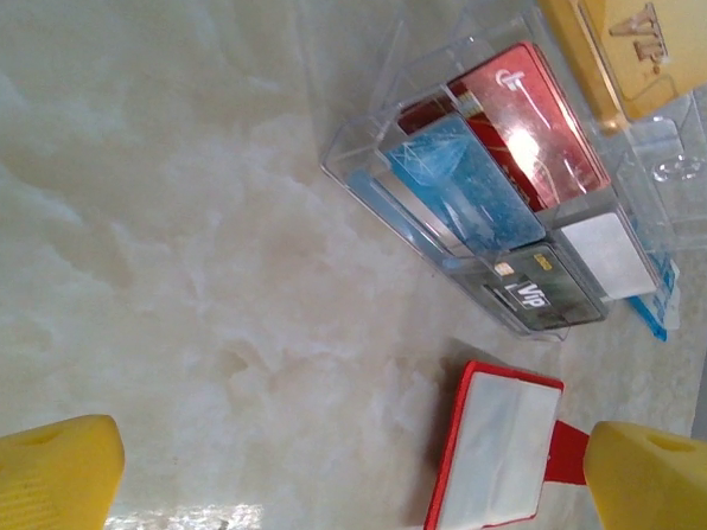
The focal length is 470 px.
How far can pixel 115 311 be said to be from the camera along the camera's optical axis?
0.151m

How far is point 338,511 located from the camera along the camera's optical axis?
223 mm

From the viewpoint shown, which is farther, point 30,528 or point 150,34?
point 150,34

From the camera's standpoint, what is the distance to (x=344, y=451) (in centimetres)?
22.2

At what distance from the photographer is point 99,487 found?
0.086 m

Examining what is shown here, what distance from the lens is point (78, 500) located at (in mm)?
79

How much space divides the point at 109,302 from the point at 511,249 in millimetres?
179

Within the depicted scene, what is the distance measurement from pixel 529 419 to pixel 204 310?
250 mm

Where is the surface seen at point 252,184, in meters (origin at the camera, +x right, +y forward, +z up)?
(-0.039, 0.179, 0.031)

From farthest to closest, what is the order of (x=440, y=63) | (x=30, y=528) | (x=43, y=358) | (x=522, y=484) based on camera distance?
1. (x=522, y=484)
2. (x=440, y=63)
3. (x=43, y=358)
4. (x=30, y=528)

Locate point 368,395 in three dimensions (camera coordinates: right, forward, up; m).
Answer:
(0.007, 0.229, -0.064)

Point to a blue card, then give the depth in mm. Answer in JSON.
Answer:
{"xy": [464, 186], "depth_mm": 200}

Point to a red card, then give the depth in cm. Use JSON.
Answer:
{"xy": [529, 115], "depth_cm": 18.3}

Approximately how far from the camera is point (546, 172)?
0.679ft

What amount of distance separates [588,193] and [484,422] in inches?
5.64

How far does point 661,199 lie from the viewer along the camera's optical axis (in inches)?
9.93

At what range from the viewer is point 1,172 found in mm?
128

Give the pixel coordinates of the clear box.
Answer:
[452,222]

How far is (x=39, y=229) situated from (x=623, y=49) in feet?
0.721

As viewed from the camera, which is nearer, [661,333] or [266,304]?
[266,304]

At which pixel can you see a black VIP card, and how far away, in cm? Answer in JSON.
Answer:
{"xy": [541, 291], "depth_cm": 26.0}
